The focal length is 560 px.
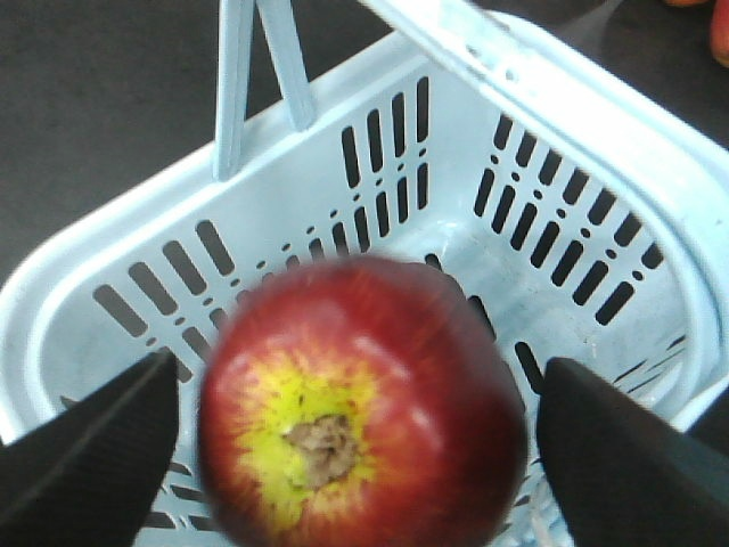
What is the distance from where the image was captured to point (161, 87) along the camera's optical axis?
0.478 meters

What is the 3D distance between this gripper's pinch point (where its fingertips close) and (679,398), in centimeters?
8.6

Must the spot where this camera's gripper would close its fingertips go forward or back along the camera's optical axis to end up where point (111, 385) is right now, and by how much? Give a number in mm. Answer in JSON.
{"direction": "back", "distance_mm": 22}

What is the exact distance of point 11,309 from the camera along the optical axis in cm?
19.4

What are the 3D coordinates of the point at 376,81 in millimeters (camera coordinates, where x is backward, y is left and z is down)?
(-262, -3, -79)

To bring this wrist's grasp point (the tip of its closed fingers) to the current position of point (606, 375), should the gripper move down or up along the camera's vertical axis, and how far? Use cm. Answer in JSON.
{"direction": "down", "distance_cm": 4.3}

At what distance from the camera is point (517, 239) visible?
0.362m

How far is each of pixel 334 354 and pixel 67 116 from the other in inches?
17.39

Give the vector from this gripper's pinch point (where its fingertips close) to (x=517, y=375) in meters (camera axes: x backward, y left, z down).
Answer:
(-0.228, -0.090, 0.045)

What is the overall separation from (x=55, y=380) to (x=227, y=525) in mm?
123

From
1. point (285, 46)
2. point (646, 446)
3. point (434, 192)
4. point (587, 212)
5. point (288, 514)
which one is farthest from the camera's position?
point (434, 192)

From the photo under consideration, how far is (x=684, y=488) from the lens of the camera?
7.4cm

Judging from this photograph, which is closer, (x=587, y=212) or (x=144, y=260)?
(x=144, y=260)

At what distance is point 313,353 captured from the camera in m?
0.107

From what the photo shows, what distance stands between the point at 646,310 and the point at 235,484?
250 mm

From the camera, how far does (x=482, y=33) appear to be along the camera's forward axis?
14.6cm

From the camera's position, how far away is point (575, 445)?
10.5cm

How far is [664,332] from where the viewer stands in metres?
0.283

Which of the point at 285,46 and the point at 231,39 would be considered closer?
the point at 231,39

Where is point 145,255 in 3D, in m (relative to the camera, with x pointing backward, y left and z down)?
(-0.229, 0.090, 0.001)

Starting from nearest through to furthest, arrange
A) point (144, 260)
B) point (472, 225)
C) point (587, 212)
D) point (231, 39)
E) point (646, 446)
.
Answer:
point (646, 446) < point (231, 39) < point (144, 260) < point (587, 212) < point (472, 225)

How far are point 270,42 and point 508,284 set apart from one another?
0.233 metres

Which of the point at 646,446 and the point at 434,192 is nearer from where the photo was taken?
the point at 646,446

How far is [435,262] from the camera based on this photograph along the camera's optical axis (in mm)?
385

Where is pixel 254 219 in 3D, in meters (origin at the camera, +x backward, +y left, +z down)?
(-0.255, 0.052, -0.015)

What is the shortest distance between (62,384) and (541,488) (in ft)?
0.583

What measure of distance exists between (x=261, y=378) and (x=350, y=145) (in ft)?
0.606
